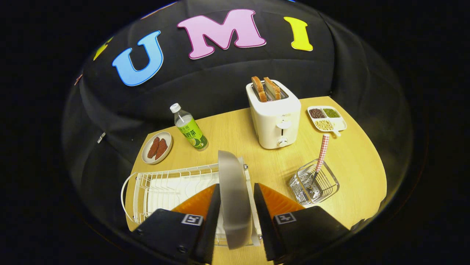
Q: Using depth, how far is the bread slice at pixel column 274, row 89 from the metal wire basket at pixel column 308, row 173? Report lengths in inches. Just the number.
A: 10.3
